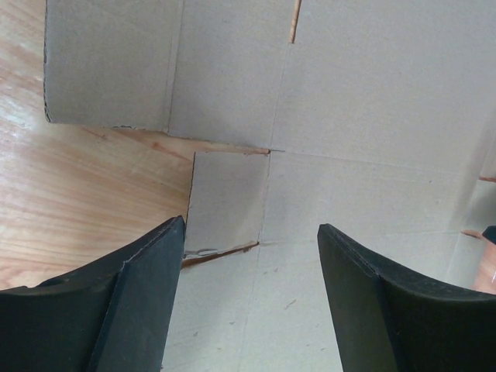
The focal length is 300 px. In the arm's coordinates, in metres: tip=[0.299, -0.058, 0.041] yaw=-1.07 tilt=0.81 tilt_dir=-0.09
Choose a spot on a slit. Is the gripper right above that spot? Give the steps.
Slit: at (291, 34)
Where the gripper would land: (224, 209)
Offset right in the image ≈ 0.040 m
Offset up in the image ≈ 0.099 m
Image right, in the arm's axes = (cos(yaw), sin(yaw)) = (cos(-1.07), sin(-1.07)) = (0.480, -0.877)
Image up, in the arm's axes = (-sin(yaw), cos(yaw)) = (0.877, 0.480)
Move = offset right * image right + offset up * image up = 0.040 * (0.480, -0.877) + 0.099 * (0.877, 0.480) = (0.106, 0.012) m
Goal = tip + move = (0.299, -0.058) + (0.106, 0.012) = (0.405, -0.046) m
Distance to move = sqrt(0.106^2 + 0.012^2) = 0.107 m
Lined up (within 0.02 m)? 0.107 >= 0.02, so no
